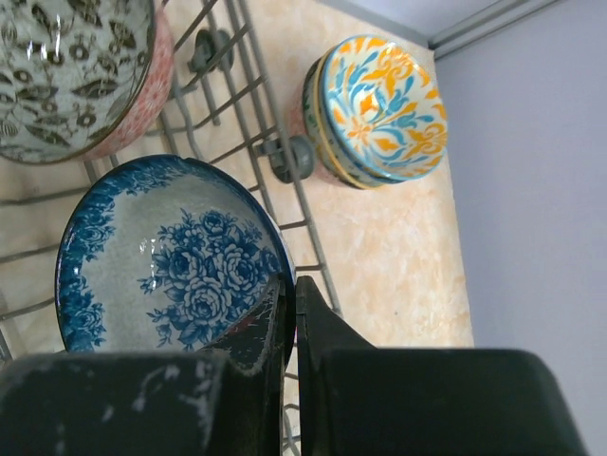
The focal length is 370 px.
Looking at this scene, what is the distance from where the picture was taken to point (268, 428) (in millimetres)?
61

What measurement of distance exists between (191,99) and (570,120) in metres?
0.463

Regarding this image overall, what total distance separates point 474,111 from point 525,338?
338mm

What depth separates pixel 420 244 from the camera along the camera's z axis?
0.468m

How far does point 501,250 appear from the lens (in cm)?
54.0

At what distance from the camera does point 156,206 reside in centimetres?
17.3

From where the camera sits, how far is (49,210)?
0.713 feet

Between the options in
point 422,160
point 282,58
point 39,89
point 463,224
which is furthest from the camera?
point 463,224

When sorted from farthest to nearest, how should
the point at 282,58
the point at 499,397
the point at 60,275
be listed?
the point at 282,58, the point at 60,275, the point at 499,397

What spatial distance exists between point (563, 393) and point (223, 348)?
0.585m

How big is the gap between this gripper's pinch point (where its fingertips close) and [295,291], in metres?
0.025

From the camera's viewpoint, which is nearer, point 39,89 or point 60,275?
point 60,275

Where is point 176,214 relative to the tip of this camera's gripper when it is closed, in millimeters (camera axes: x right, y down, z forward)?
(-55, -28, 24)

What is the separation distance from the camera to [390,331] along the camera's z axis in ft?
1.351

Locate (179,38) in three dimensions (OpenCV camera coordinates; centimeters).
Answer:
(-9.4, -14.6, 28.0)

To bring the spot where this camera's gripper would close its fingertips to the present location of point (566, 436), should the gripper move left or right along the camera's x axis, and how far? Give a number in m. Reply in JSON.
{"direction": "right", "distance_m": 0.025}

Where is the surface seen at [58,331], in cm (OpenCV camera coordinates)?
(-14.2, 5.8, 21.4)

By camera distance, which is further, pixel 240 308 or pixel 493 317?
pixel 493 317

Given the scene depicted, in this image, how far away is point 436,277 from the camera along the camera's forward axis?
48.3 centimetres

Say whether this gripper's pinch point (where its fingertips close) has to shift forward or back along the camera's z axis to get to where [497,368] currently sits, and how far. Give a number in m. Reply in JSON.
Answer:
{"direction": "back", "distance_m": 0.115}

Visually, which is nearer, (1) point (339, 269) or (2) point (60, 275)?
(2) point (60, 275)

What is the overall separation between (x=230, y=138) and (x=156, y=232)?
143mm

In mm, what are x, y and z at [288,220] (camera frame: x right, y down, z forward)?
(-13, -9, 333)

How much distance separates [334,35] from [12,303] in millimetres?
375

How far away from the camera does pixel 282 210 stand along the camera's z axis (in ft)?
1.082

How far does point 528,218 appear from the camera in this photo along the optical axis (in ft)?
1.671

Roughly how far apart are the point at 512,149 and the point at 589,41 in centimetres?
14.5
